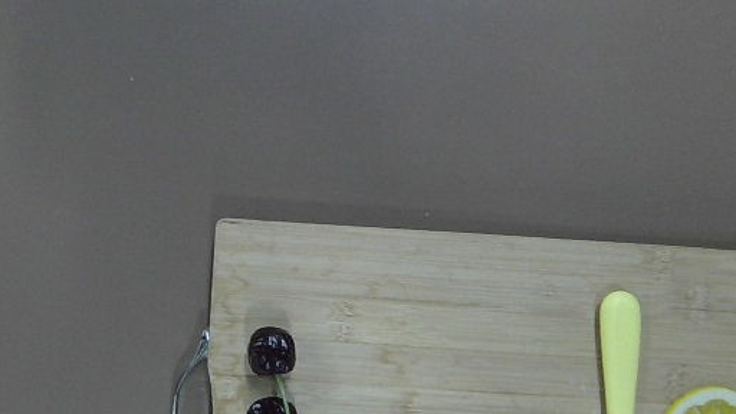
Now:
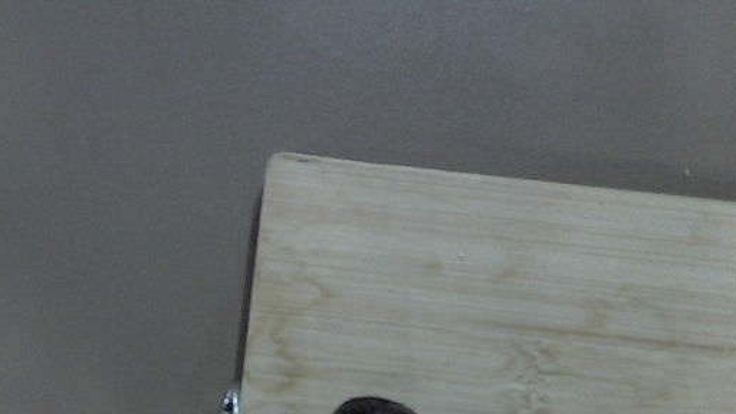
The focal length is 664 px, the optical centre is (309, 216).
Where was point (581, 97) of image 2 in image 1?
[374, 179]
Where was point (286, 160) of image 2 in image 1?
[224, 222]
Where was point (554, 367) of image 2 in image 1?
[352, 313]
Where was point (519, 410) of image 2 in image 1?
[337, 333]
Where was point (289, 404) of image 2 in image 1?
[231, 335]
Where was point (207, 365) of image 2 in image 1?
[194, 319]
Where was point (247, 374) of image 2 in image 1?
[211, 322]
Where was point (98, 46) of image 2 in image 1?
[131, 165]
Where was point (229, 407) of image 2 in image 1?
[204, 337]
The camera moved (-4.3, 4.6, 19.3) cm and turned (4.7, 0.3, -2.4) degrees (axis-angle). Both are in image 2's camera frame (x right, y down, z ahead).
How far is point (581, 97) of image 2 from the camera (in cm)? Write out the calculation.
In image 1: (374, 179)
Lens distortion: small
Corrected for the turn = (374, 179) rotated by (-4.7, -0.3, 2.4) degrees = (371, 236)
Disparity in x = 371 − 581 = -210 px
Pixels from centre = 371 − 309 = 62 px
Depth = (focal length × move right − pixels from centre × move ahead) / disparity = (664 × (-4.3) − 62 × 19.3) / (-210) = (-2855.2 − 1196.6) / (-210) = -4051.8 / (-210) = 19.3 cm
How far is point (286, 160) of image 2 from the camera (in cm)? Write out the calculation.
In image 1: (224, 222)
Lens distortion: small
Corrected for the turn = (224, 222) rotated by (-4.7, -0.3, 2.4) degrees = (219, 273)
Disparity in y = 273 − 160 = 113 px
Pixels from centre = 273 − 216 = 57 px
Depth = (focal length × move down − pixels from centre × move ahead) / disparity = (664 × 4.6 − 57 × 19.3) / 113 = (3054.4 − 1100.1) / 113 = 1954.3 / 113 = 17.3 cm
